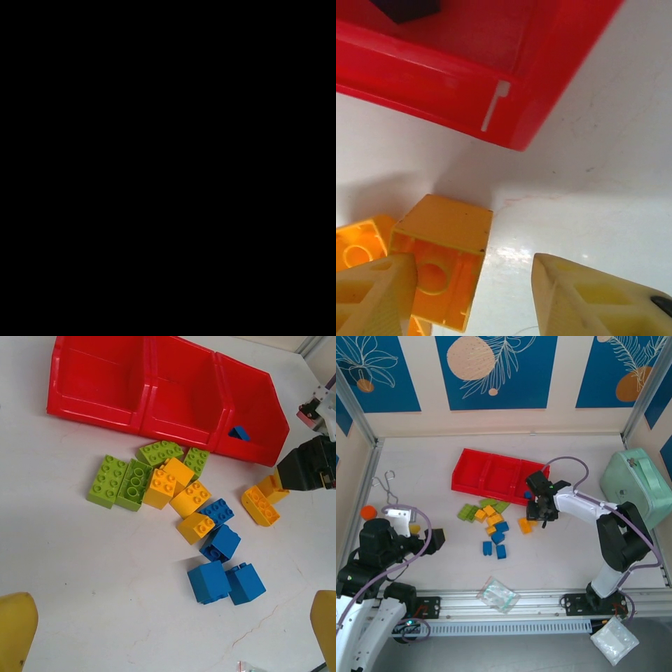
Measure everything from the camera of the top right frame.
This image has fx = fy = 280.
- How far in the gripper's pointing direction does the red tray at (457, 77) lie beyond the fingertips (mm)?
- 9 mm.
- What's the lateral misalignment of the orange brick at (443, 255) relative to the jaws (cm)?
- Left: 1.0 cm.
